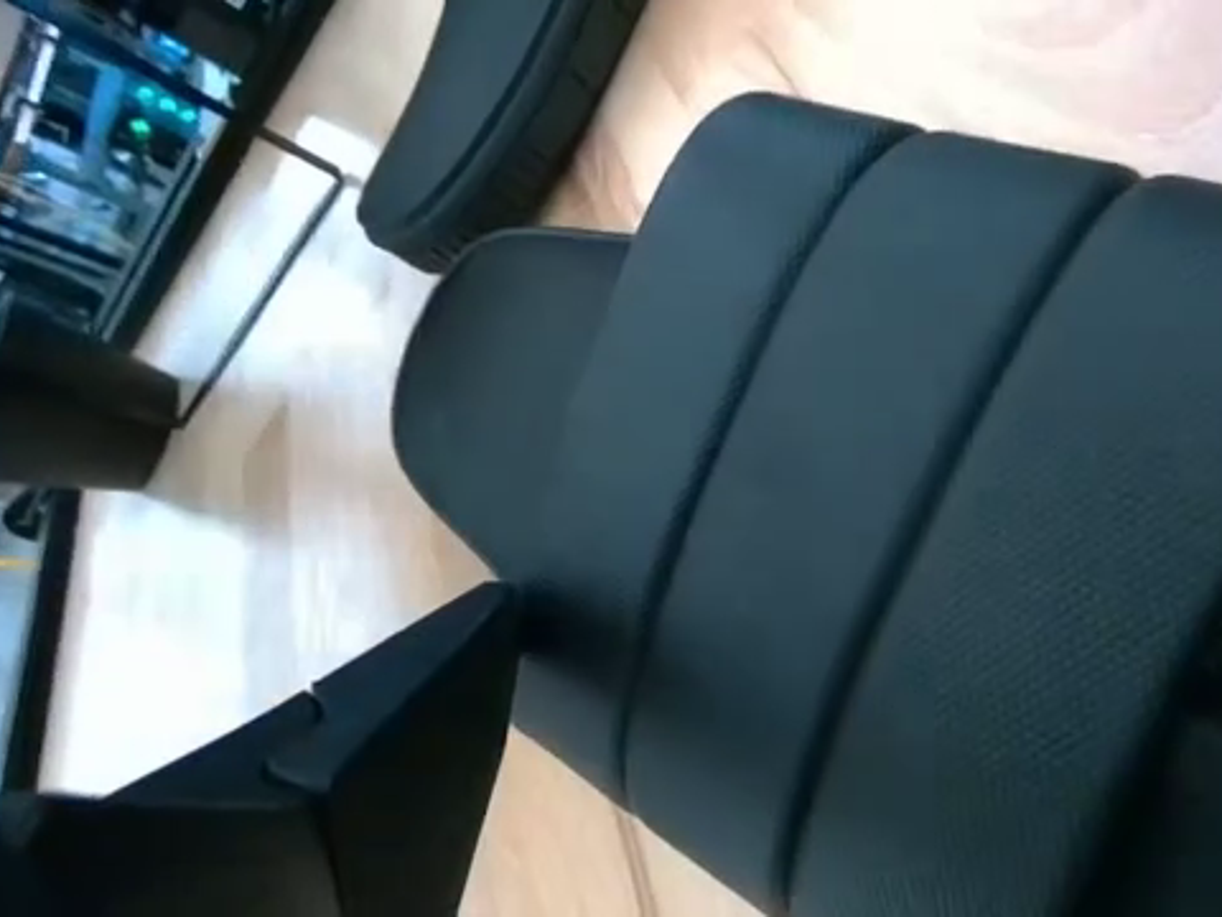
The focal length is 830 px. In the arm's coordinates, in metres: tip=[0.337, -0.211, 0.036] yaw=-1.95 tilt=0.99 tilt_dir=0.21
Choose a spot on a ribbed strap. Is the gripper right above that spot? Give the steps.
Ribbed strap: pixel (905, 436)
Where the gripper would land: (732, 610)
Offset right in the image: about 0.032 m
Offset up in the image: about 0.012 m
Image right, in the arm's axes = (cos(yaw), sin(yaw)) = (cos(-1.95), sin(-1.95)) = (-0.370, -0.929)
Image up, in the arm's axes = (-sin(yaw), cos(yaw)) = (0.929, -0.370)
Move = offset right * image right + offset up * image up = 0.032 * (-0.370, -0.929) + 0.012 * (0.929, -0.370) = (-0.001, -0.034) m
Goal = tip + move = (0.337, -0.211) + (-0.001, -0.034) = (0.336, -0.245) m
Length of the move = sqrt((-0.001)^2 + (-0.034)^2) = 0.034 m
Lined up (within 0.02 m)? 0.034 >= 0.02, so no
